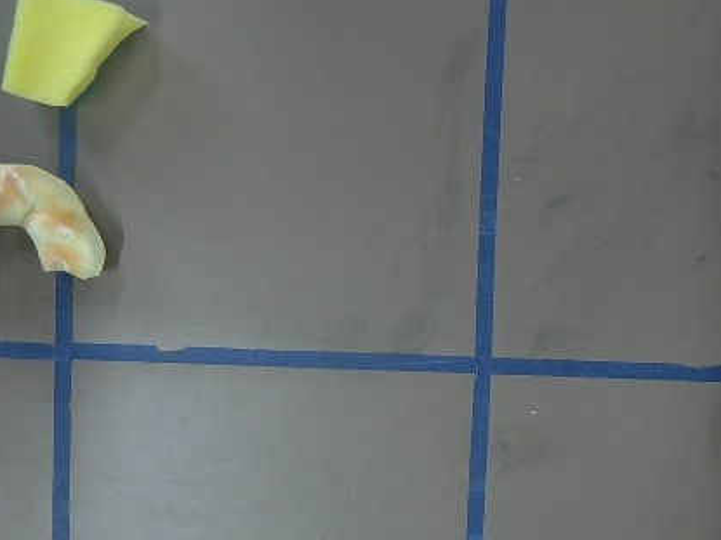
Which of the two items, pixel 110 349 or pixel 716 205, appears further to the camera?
pixel 110 349

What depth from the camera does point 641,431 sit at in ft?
1.495

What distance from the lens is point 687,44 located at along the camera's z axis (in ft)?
1.475

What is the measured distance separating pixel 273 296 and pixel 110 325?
0.098 meters

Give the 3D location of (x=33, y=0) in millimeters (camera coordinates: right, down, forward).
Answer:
(-174, -144, 457)

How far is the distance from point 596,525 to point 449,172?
0.226 meters

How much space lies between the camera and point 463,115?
0.463 m

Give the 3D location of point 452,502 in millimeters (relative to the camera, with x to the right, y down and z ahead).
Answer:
(54, 138, 466)

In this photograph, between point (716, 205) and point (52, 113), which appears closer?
point (716, 205)

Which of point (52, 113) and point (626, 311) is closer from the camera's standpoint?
point (626, 311)

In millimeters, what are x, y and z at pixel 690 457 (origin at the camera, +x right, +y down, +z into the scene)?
(194, 110, 453)

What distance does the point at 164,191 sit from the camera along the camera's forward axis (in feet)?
1.579

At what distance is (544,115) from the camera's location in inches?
18.05

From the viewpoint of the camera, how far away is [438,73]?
464 millimetres

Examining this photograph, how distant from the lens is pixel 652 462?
0.455 metres

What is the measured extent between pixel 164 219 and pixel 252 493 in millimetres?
169

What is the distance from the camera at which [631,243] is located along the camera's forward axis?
1.492ft

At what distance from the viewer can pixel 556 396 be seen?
0.460 meters

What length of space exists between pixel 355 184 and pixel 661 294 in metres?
0.189

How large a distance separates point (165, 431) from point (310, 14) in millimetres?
256

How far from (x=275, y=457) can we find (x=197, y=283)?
0.112 m
